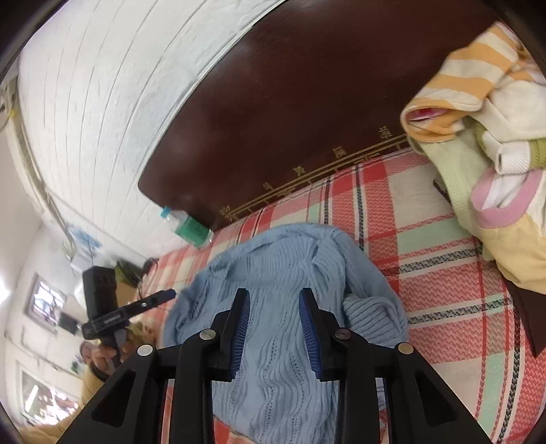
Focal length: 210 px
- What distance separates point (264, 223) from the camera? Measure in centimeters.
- Somewhere near 36.2 cm.
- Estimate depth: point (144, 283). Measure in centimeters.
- Close to 86.9 cm.
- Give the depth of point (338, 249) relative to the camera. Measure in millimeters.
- Its depth is about 197 mm.
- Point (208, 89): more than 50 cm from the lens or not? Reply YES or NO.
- NO
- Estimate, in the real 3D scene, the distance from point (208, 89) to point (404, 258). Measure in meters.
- Around 0.309 m, point to point.
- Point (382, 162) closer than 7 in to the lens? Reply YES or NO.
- NO
